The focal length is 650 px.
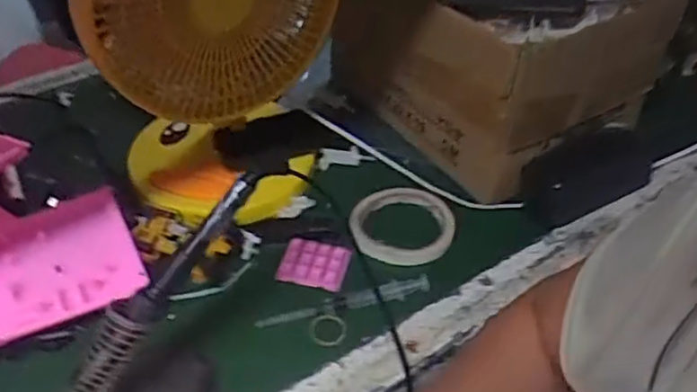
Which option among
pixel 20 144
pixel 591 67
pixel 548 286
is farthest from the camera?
pixel 20 144

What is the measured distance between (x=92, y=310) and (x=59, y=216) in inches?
4.49

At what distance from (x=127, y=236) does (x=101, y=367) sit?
0.187 m

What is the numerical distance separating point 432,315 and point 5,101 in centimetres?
55.5

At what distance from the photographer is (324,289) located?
22.92 inches

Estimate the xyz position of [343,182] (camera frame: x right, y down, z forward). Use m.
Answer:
(-0.005, -0.014, 0.675)

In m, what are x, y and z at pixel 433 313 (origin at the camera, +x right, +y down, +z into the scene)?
(0.072, 0.099, 0.550)

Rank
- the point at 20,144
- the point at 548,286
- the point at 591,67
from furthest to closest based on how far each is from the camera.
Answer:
the point at 20,144
the point at 591,67
the point at 548,286

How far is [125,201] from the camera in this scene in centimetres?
62.1

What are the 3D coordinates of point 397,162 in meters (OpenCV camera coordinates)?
(0.051, -0.035, 0.682)

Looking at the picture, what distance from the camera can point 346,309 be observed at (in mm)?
557

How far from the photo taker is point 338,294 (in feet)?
1.843

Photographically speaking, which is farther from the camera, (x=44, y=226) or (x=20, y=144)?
(x=20, y=144)

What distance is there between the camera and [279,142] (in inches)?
26.76

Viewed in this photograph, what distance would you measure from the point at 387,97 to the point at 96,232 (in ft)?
1.086

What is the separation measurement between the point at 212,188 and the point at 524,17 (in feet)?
1.212

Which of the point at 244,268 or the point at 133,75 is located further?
the point at 244,268

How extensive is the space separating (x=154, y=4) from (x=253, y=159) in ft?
0.722

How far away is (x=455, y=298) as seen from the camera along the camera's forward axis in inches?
22.05

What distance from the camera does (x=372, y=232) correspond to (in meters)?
0.649

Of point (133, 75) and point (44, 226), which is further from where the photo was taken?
point (44, 226)

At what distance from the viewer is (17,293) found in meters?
0.541

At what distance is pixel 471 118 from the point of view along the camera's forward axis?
2.106 ft
